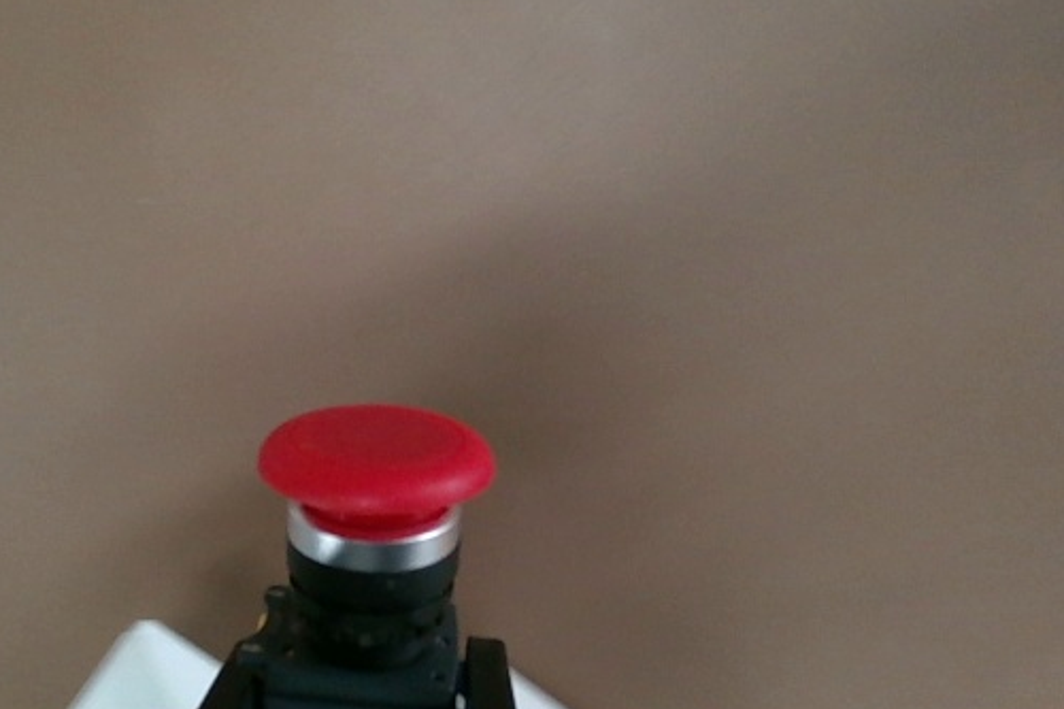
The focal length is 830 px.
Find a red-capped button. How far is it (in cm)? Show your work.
Position in the image: (371, 471)
Edges: (260, 472), (494, 472)
Apparent size = 494 − 260 = 234 px
Actual size ≈ 4.0 cm
Distance from the camera = focal length × actual size / apparent size = 830 × 4.0 / 234 = 14.2 cm
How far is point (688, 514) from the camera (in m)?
0.491
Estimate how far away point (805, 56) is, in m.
0.422
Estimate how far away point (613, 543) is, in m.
0.499
